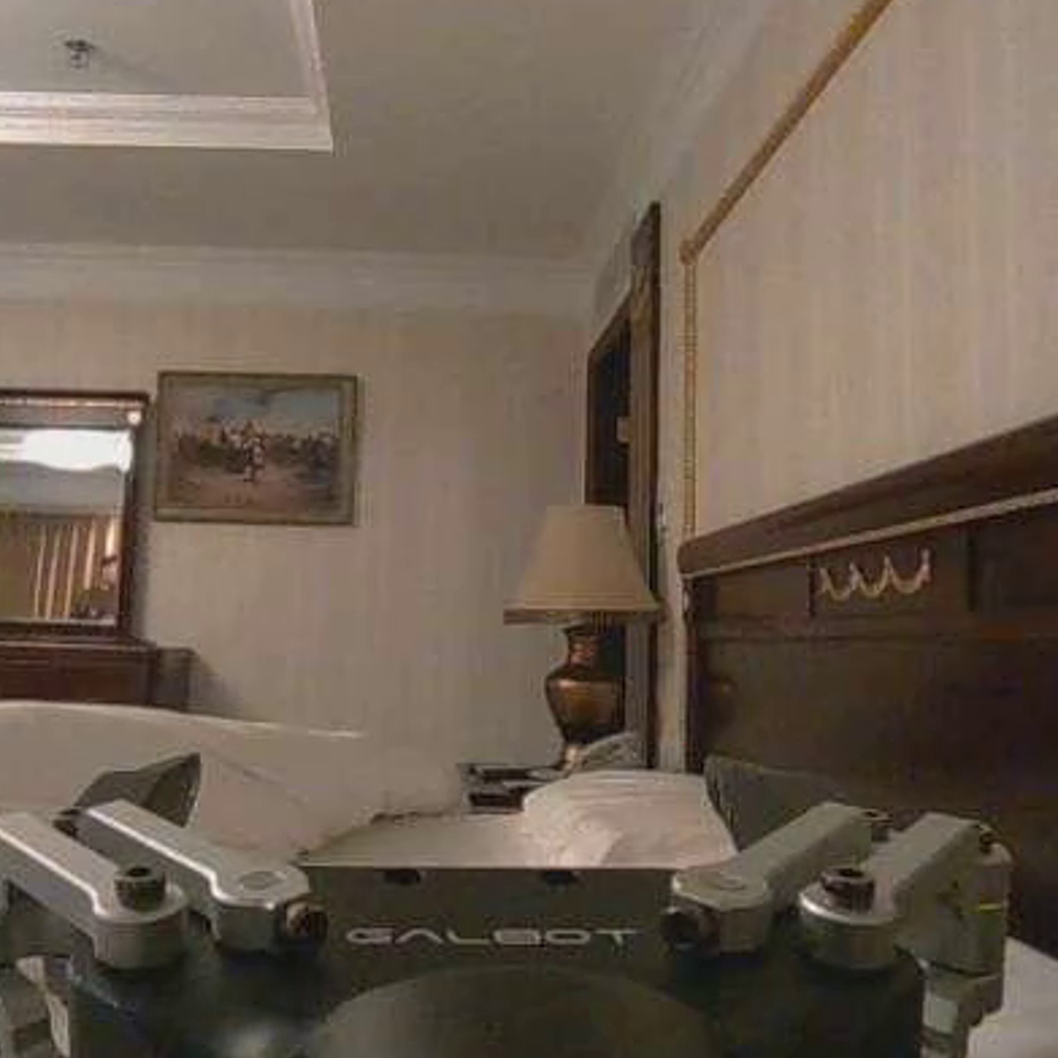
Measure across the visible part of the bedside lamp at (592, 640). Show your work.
Physical size ≈ 55.2 cm
Endpoints: (545, 515), (619, 709)
Size in pixels = √((619 - 545)² + (709 - 515)²) = 208 px
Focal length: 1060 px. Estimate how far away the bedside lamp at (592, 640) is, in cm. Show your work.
Depth = focal length · physical size / size in pixels = 1060 · 55.2 / 208 = 281.3 cm
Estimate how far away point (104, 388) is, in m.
4.15
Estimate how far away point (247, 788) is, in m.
1.52
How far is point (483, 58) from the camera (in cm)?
279.0
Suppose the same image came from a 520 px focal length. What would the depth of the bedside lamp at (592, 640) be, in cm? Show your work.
Depth = focal length · physical size / size in pixels = 520 · 55.2 / 208 = 138.0 cm
